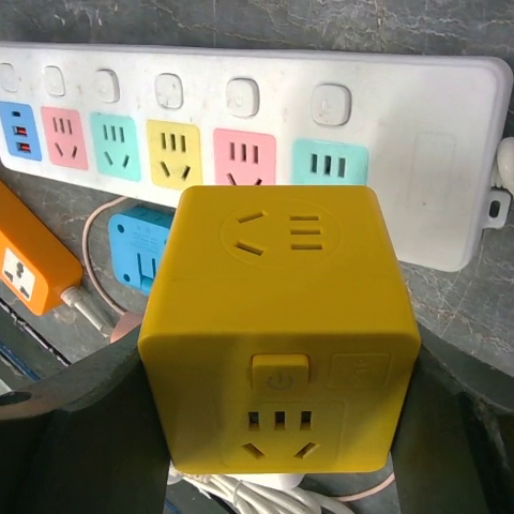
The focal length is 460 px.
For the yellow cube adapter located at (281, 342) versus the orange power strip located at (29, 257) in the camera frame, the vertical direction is down.
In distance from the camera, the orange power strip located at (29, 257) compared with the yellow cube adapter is farther.
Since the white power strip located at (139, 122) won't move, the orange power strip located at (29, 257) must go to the right in the image to meet it.
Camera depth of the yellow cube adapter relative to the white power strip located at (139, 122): closer.
